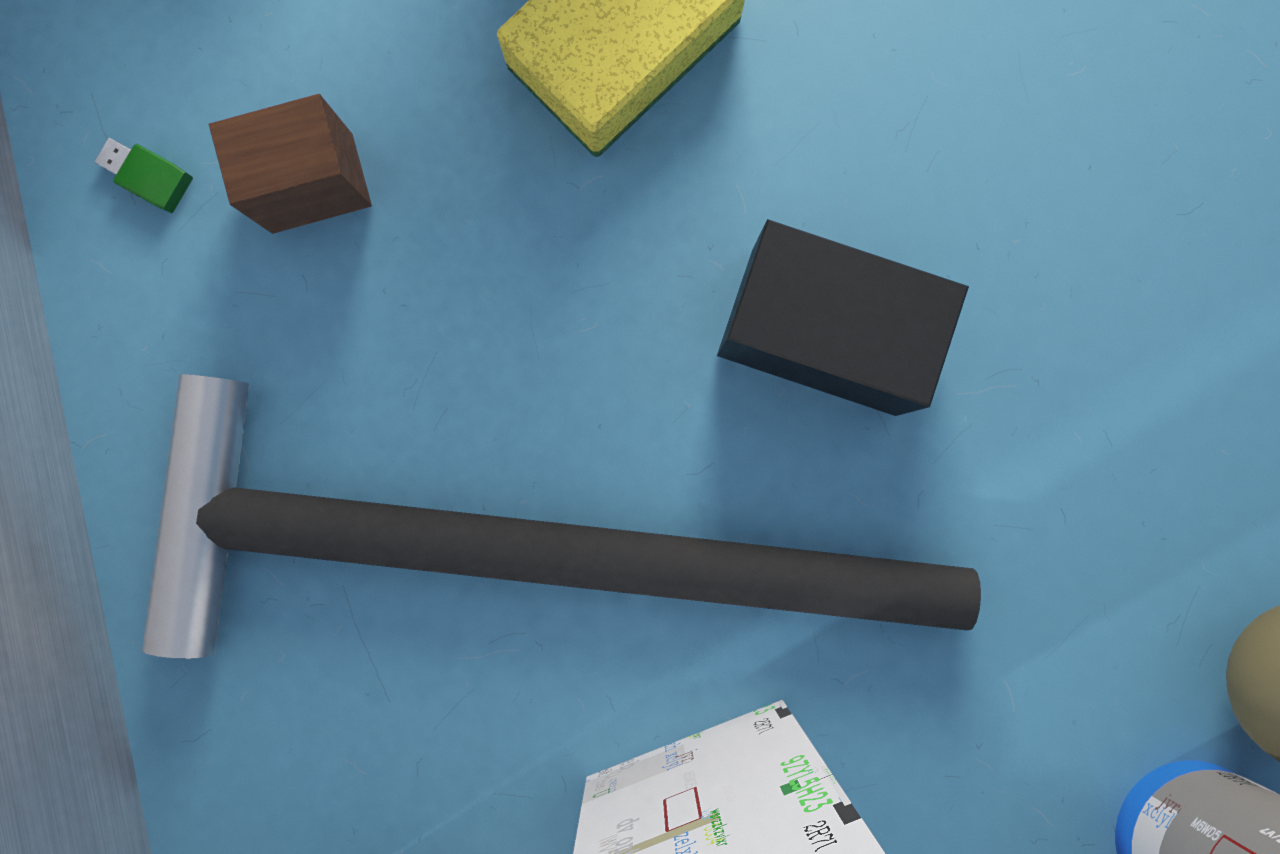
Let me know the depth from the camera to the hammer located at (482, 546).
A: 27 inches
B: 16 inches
B
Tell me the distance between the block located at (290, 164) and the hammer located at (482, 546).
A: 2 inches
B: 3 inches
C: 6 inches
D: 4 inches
C
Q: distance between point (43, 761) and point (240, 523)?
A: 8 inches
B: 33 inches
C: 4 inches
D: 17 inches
C
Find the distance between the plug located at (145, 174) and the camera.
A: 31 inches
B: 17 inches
B
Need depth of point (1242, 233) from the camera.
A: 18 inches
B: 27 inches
A
